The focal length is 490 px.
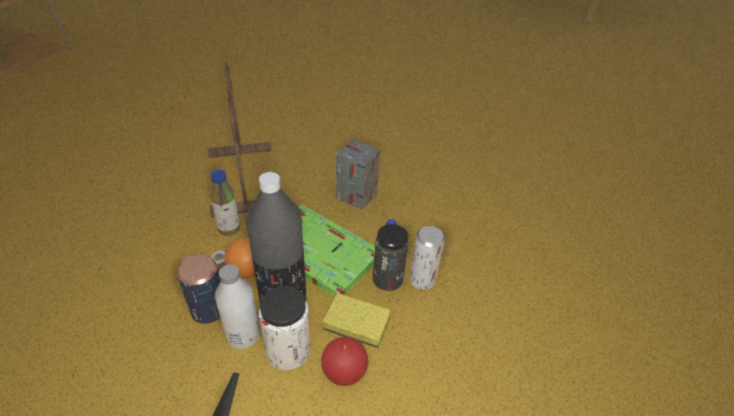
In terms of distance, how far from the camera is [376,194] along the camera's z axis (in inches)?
46.80

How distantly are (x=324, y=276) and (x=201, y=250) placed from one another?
275 mm

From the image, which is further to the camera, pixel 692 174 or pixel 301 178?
pixel 692 174

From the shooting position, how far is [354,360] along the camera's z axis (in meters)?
0.790

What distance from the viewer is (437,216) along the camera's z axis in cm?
114.3

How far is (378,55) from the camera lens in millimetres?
1731

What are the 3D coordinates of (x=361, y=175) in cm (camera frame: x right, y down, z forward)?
(-1.2, -7.1, 108.0)

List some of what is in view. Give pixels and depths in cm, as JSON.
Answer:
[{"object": "bottle", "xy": [276, 238], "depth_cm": 75.9}, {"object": "box", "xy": [333, 254], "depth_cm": 101.3}, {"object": "jar", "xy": [389, 256], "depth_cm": 90.3}]

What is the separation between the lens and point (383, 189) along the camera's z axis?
1204mm

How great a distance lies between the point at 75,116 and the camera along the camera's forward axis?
137.2 centimetres

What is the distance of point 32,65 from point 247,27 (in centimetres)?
71.2

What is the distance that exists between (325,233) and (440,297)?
27.5 cm

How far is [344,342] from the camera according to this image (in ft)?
2.652

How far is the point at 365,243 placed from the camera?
1.038 meters

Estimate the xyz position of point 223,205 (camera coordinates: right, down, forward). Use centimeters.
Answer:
(-29.3, -0.4, 100.8)

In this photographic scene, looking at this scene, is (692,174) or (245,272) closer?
(245,272)

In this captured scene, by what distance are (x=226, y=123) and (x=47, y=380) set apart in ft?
2.565

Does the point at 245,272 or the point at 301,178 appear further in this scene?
the point at 301,178
